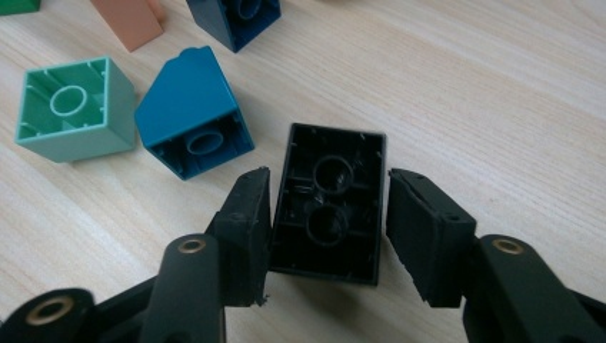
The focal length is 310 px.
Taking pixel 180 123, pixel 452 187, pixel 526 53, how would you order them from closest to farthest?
pixel 180 123
pixel 452 187
pixel 526 53

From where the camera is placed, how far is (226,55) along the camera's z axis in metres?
0.145

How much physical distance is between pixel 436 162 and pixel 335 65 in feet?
0.202

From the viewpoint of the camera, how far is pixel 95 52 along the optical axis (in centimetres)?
14.8

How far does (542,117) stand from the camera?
0.128 metres

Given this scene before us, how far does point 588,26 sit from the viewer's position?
14.5 centimetres

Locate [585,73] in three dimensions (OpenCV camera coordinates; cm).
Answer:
(12.4, -4.3, 13.6)

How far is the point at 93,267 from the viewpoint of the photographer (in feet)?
0.366

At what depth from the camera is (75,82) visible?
4.89 inches

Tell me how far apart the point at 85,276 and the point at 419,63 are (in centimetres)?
16.0

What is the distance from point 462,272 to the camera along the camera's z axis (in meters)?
0.069

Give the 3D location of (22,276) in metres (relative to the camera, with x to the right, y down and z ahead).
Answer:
(-0.101, 0.038, 0.111)

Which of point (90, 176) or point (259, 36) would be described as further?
point (259, 36)

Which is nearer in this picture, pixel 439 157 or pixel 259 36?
pixel 439 157

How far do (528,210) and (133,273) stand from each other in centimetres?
14.5

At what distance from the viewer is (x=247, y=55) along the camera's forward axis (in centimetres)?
14.4

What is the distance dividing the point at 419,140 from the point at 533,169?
0.146 ft

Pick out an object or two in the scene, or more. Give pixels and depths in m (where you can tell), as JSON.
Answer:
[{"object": "two-stud black brick", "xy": [329, 205]}, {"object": "blue sloped brick", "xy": [193, 122], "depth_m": 0.096}]
